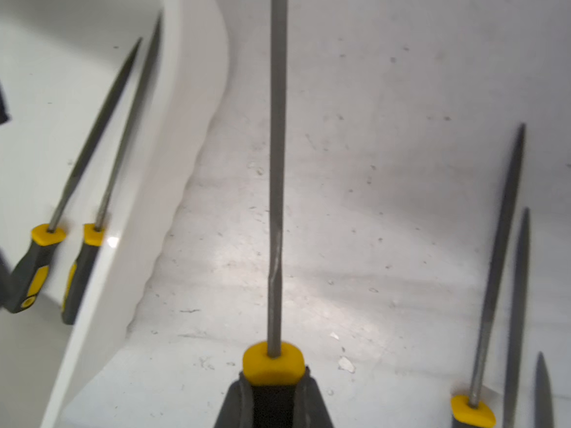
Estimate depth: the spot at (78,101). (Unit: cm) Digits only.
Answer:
18
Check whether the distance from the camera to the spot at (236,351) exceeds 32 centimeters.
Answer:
No
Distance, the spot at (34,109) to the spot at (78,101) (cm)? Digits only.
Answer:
3
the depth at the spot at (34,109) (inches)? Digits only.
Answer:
7
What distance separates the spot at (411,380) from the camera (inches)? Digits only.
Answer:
7
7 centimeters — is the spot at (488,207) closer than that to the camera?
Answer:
No
